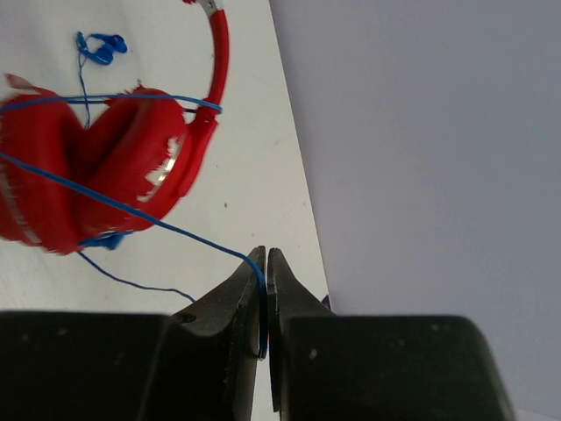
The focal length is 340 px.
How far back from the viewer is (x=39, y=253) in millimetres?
306

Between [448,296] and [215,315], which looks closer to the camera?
[215,315]

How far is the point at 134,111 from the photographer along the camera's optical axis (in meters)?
0.19

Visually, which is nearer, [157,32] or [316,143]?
[157,32]

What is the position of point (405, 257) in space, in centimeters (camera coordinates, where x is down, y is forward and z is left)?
(7.4, 60.9, -22.1)

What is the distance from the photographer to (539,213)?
1.545 feet

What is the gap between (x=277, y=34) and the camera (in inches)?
23.38

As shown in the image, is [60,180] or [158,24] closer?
[60,180]

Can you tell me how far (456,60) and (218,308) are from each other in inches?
20.20

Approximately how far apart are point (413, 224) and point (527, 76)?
0.26m

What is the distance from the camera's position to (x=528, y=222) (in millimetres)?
483

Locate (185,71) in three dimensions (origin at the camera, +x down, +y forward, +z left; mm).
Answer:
(-184, 436, 122)

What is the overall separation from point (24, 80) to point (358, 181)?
479 mm

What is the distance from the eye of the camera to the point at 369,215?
24.34 inches

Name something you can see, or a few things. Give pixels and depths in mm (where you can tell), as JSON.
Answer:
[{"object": "small blue plug", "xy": [103, 48], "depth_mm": 345}, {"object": "thin blue cable", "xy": [176, 230]}]

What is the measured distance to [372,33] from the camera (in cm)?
50.9

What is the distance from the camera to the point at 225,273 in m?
0.49

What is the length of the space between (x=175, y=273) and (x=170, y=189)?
24.8 cm
